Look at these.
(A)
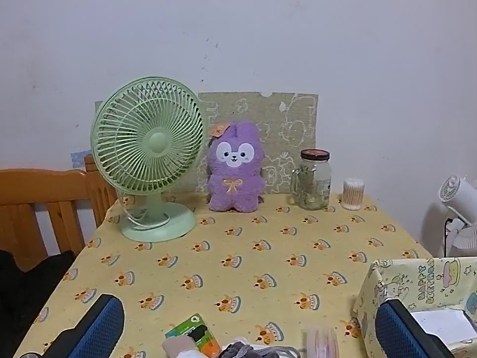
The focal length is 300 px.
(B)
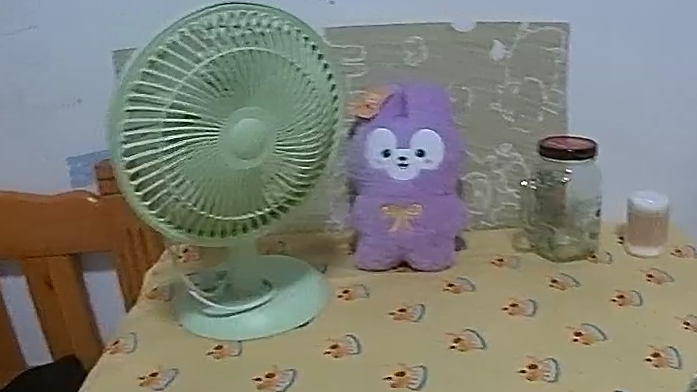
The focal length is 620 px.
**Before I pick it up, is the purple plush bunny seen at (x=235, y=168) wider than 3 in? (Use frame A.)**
Yes.

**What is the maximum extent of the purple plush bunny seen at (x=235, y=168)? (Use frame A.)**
That's around 8.8 in.

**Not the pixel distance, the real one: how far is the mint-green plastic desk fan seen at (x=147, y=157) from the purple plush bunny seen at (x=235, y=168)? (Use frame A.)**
approx 10.1 in

